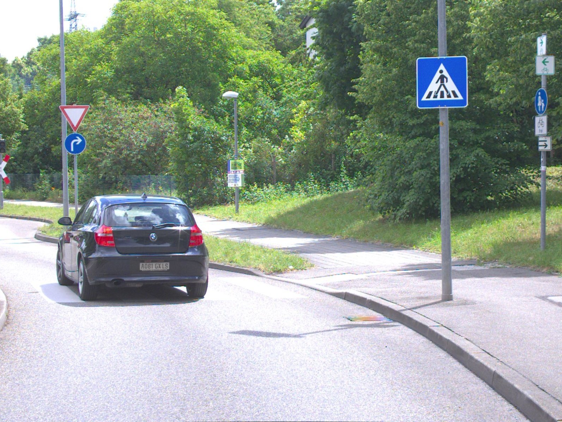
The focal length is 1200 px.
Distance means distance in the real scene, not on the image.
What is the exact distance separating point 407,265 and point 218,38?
4047 cm

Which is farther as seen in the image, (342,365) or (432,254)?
(432,254)

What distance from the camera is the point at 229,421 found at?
783 cm

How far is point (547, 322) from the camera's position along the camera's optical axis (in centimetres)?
1218

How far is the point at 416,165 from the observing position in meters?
27.2

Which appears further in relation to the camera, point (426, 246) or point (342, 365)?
point (426, 246)

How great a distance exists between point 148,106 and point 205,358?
1943 inches

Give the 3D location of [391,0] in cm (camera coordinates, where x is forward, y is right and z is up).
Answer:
(2762, 255, 480)

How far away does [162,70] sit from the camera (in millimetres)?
57864

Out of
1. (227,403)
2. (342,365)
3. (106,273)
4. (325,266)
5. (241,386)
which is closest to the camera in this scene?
(227,403)

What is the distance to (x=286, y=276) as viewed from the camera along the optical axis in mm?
19929

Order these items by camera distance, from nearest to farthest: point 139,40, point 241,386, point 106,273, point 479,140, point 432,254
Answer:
point 241,386 < point 106,273 < point 432,254 < point 479,140 < point 139,40

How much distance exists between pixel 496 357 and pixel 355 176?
33696 mm

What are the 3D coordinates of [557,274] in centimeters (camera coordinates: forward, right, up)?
(1730, 397, -91)

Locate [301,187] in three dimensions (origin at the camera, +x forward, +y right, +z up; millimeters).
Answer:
(44279, 752, 859)

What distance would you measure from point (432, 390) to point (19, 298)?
8.82 m

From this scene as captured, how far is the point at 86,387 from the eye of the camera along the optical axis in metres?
9.16

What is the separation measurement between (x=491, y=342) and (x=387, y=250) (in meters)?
13.4

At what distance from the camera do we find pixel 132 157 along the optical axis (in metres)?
51.4

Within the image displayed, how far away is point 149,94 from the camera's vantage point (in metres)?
60.4

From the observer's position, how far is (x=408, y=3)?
88.3 ft

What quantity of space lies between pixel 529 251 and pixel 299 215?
1451 cm

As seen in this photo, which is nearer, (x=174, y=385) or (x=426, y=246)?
(x=174, y=385)
